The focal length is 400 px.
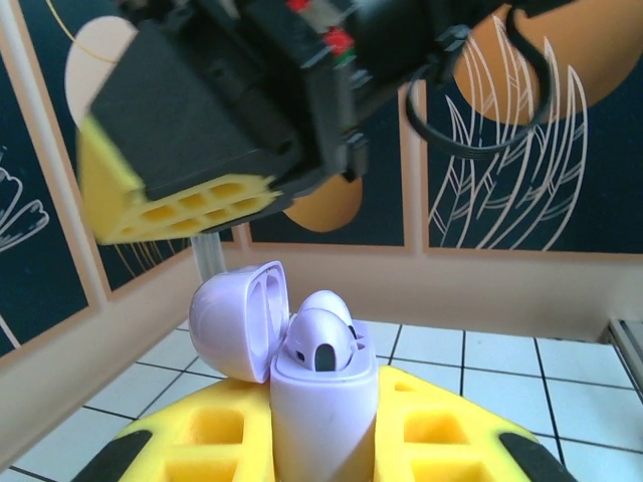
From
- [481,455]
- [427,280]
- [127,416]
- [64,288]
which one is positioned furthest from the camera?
[427,280]

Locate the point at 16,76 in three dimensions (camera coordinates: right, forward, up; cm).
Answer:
(-38.4, 49.8, 21.1)

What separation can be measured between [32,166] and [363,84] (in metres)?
0.56

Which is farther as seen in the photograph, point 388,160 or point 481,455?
point 388,160

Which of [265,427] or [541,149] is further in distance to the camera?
[541,149]

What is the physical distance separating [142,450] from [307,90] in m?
0.08

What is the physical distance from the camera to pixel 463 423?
6.7 cm

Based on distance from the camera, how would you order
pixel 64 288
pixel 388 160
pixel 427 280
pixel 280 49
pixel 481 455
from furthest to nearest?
pixel 427 280, pixel 388 160, pixel 64 288, pixel 280 49, pixel 481 455

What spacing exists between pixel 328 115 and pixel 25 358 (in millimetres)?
593

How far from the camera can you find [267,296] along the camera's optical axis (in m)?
0.09

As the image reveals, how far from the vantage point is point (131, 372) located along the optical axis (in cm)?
61.9

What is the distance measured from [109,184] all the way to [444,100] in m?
0.57

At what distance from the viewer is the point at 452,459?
58mm

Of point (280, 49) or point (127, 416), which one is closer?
point (280, 49)

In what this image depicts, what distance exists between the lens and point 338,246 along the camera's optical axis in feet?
2.44

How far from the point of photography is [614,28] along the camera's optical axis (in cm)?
49.5

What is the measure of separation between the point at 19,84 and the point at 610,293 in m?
0.88

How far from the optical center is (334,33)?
9.3 centimetres

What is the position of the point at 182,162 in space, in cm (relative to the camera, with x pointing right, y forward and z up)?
(-3.8, 11.1, 2.3)

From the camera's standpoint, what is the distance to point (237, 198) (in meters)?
0.13

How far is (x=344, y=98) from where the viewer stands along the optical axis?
0.11m

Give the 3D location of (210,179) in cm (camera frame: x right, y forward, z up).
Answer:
(-3.1, 11.4, 1.8)

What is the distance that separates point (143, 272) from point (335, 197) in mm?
366
